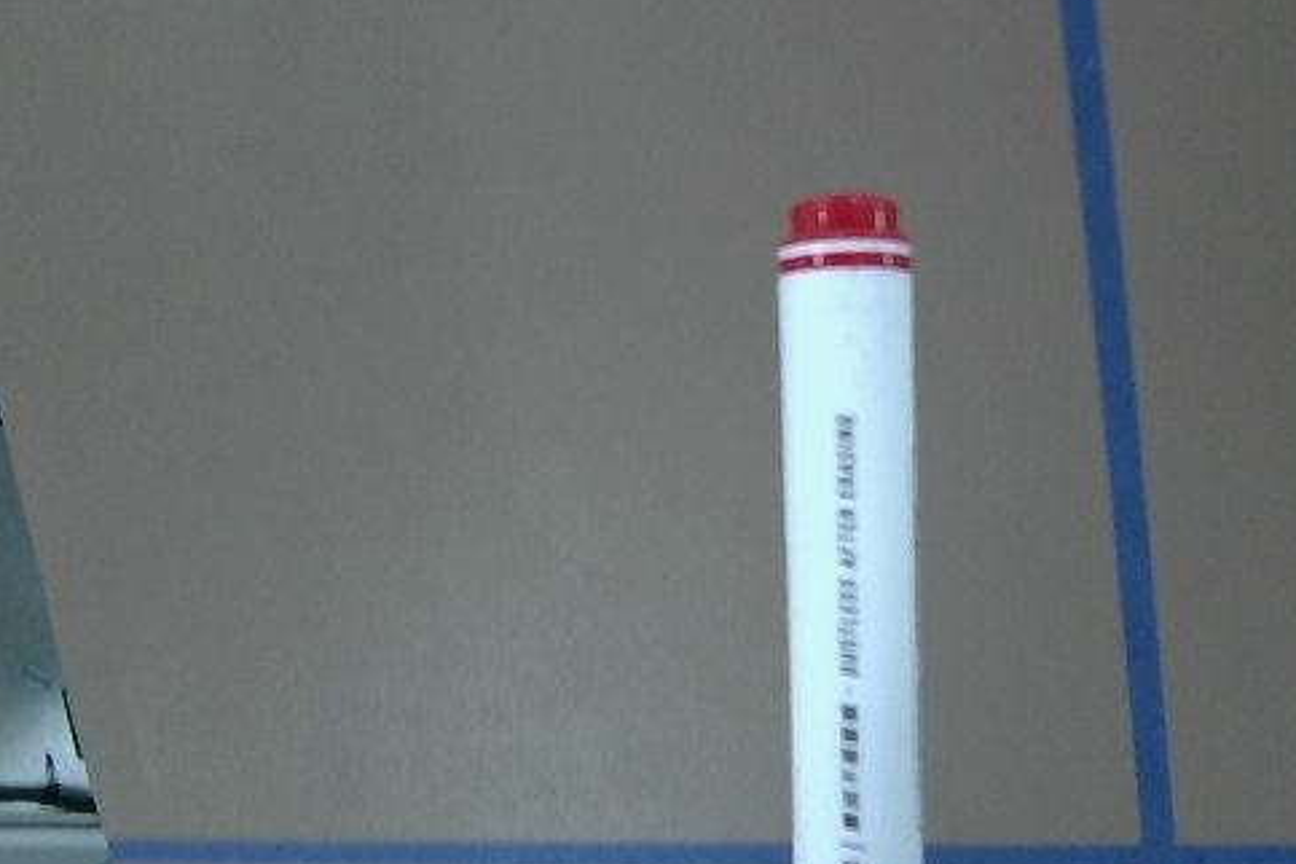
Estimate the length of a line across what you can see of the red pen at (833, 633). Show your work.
Physical size ≈ 1.3 cm
Opposite edges: (787, 634), (919, 632)
Size in pixels = √((919 − 787)² + (634 − 632)²) = 132 px
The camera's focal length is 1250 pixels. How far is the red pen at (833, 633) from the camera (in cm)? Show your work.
Distance from the camera = focal length × physical size / size in pixels = 1250 × 1.3 / 132 = 12.3 cm
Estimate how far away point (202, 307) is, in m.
0.43
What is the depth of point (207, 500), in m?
0.45
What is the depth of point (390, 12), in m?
0.40
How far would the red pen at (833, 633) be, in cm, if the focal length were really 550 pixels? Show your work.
Distance from the camera = focal length × physical size / size in pixels = 550 × 1.3 / 132 = 5.4 cm
